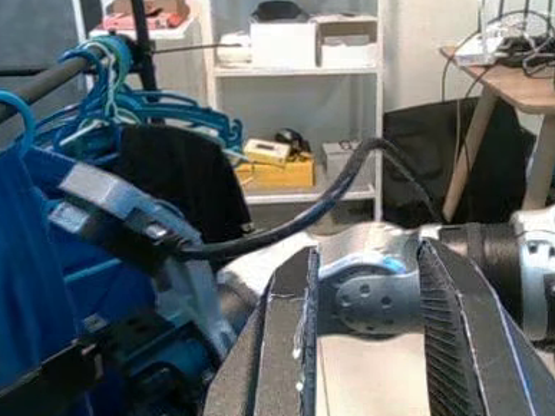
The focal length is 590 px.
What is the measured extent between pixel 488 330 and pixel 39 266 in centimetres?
41.5

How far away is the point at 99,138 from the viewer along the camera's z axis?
26.53 inches

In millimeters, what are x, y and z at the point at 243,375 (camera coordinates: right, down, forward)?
(-4, 22, 78)

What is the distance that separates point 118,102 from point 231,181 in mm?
177

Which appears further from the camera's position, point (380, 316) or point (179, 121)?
point (179, 121)

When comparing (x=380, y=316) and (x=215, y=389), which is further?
(x=380, y=316)

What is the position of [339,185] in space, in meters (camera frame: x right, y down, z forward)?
(0.029, -0.010, 0.268)

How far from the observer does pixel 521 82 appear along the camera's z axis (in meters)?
1.247

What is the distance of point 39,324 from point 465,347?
0.428 m

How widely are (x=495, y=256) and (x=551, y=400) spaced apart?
22.6 centimetres

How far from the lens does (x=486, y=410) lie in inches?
2.69

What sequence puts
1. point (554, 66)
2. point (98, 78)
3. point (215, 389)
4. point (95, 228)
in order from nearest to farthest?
point (215, 389) < point (95, 228) < point (98, 78) < point (554, 66)

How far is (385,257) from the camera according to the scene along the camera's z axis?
0.293 meters

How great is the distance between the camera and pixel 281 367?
0.250 ft

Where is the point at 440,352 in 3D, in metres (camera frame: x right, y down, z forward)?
(0.024, 0.021, 0.085)

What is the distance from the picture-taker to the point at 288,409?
0.232 ft

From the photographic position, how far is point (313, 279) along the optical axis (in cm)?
9.8

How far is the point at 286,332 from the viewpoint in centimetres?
8.2

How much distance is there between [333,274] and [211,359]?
7.2 cm

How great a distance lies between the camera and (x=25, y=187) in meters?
0.425

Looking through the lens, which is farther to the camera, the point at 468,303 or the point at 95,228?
the point at 95,228

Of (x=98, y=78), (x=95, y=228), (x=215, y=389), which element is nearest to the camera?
(x=215, y=389)

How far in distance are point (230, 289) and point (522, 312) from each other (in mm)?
145
